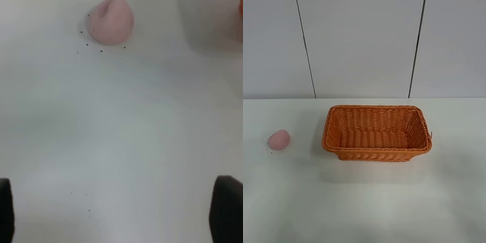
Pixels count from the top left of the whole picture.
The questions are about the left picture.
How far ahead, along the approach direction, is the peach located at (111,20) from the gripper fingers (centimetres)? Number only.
35.8
